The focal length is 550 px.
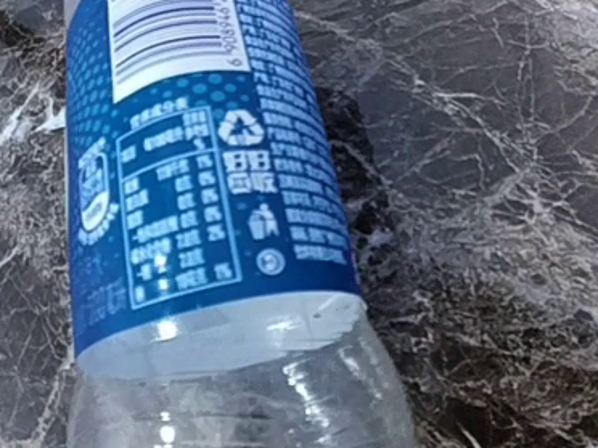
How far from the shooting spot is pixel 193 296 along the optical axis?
7.5cm

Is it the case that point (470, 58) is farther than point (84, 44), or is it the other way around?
point (470, 58)

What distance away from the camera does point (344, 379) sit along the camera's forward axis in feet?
0.267

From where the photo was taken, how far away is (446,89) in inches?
5.20

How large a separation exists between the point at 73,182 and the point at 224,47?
0.035 metres

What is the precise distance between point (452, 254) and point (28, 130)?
15.6cm

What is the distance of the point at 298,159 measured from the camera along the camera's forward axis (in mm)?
88

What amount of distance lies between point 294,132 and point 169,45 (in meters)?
0.026

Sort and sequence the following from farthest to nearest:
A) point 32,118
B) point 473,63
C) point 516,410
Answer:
point 32,118, point 473,63, point 516,410

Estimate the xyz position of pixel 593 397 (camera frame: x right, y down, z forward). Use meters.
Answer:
(0.063, 0.036, 0.101)

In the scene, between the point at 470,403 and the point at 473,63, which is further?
the point at 473,63

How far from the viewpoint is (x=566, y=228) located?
0.113 meters

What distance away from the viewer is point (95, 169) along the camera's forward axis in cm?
8.6

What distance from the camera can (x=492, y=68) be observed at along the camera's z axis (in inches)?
5.07

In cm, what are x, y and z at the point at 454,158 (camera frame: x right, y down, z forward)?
(3.7, -1.6, 12.7)

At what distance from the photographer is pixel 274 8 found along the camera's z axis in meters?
0.102

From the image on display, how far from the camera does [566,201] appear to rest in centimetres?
11.5

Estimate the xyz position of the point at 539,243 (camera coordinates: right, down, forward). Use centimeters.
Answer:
(5.3, 0.4, 11.4)

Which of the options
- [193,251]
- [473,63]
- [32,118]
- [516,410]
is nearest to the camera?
[193,251]

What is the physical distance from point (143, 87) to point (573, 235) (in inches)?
3.67

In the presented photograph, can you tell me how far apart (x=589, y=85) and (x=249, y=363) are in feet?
0.338

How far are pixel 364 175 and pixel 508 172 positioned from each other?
0.115ft

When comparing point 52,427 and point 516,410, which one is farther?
point 52,427
